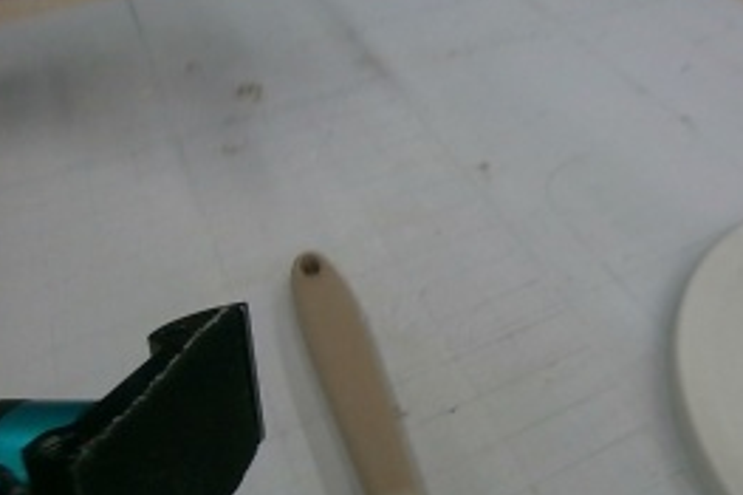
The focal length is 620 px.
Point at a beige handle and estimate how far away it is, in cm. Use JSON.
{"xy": [334, 329], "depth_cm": 23.3}
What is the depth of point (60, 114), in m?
0.35
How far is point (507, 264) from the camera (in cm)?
27.4
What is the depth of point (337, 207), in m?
0.30
